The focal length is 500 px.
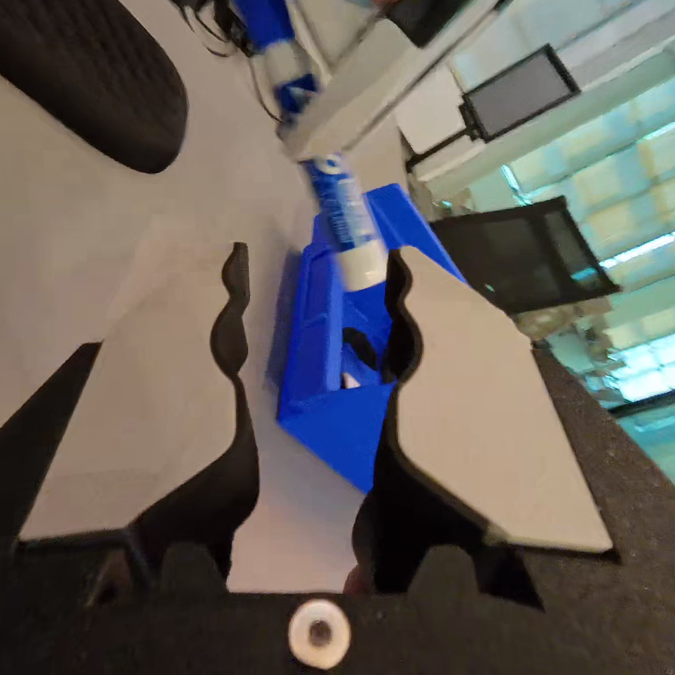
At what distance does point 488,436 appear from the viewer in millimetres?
77

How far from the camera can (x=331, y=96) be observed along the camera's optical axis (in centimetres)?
14.9

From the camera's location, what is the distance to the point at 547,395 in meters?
0.085

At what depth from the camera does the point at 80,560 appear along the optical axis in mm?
60

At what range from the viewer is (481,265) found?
131.1 cm

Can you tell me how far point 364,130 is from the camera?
0.555 feet

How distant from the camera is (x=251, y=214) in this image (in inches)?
15.36

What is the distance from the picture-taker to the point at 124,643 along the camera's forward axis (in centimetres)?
5.0

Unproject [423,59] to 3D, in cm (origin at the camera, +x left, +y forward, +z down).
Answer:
(-2.6, 14.5, -8.6)

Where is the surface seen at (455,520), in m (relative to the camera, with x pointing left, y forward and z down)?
(-0.015, 0.068, 0.023)

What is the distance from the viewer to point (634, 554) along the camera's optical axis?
0.065 m

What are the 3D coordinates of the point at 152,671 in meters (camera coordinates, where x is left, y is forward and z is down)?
(0.017, 0.049, 0.031)

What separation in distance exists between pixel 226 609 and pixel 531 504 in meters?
0.041
